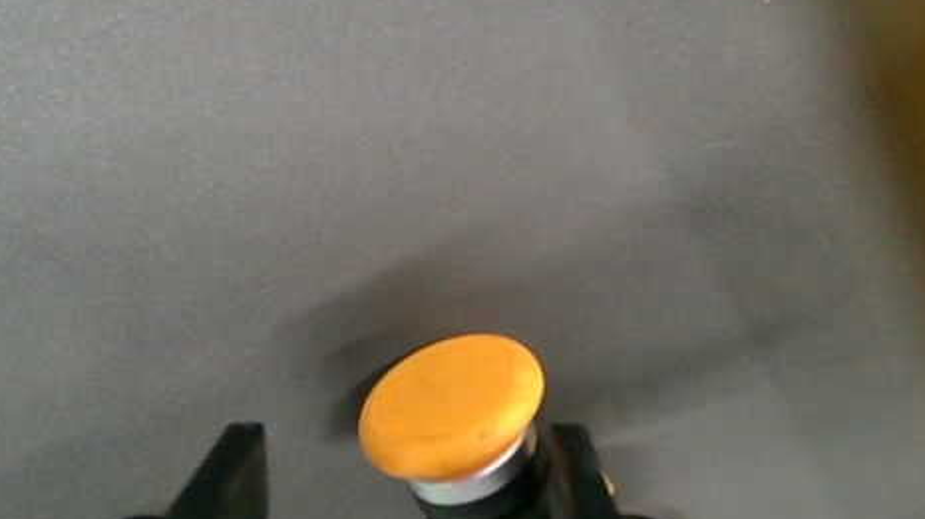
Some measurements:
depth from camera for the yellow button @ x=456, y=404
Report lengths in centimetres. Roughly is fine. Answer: 15
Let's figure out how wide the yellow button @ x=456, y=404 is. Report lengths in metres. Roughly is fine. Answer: 0.04
